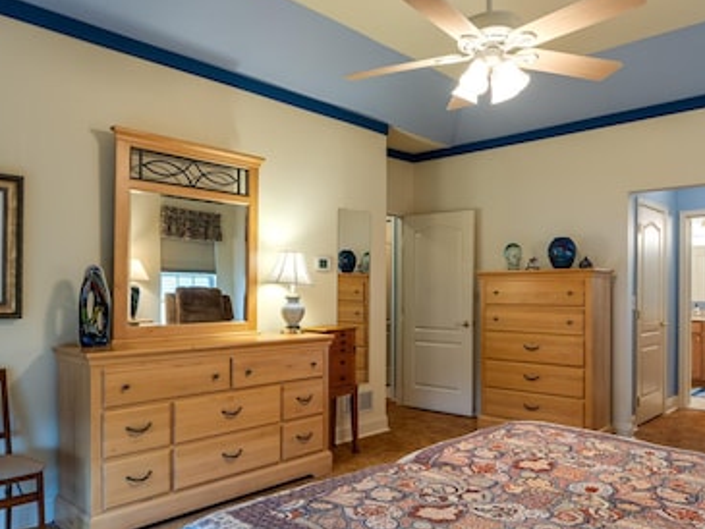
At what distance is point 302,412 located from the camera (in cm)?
367

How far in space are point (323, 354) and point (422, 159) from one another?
9.64 feet

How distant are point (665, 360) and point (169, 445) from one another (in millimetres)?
4837

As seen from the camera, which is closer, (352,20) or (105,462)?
(105,462)

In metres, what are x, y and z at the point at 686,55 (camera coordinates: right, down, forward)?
(2.35, -1.47, 4.03)

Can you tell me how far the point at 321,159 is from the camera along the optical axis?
4542mm

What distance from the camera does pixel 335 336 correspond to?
4.21m

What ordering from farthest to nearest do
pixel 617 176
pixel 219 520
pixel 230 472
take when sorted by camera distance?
pixel 617 176 → pixel 230 472 → pixel 219 520

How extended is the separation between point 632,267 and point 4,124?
464cm

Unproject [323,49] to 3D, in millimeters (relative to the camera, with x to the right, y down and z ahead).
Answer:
(-205, -1492, 3902)

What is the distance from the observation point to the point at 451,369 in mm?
5526

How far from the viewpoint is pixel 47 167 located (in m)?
3.01

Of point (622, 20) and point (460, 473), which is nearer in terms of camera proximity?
point (460, 473)

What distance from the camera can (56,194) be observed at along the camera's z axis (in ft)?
10.00

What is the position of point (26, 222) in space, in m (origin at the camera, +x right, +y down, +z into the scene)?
(-1.74, -0.22, 2.95)

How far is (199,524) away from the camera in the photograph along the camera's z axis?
1.40m

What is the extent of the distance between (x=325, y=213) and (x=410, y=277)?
1629mm

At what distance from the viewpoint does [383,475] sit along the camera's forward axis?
1755 millimetres

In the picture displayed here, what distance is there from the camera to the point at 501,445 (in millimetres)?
2112

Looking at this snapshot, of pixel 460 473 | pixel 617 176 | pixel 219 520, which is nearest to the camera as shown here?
pixel 219 520

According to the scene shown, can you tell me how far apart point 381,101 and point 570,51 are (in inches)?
58.1

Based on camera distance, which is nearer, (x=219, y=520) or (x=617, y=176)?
(x=219, y=520)

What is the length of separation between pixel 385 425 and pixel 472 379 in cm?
100
